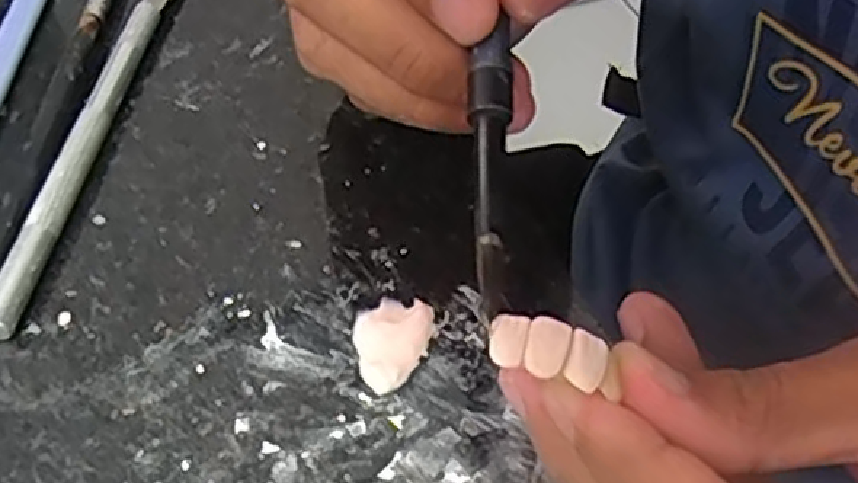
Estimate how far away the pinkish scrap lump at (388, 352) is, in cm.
19.1
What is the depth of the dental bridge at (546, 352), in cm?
14.8
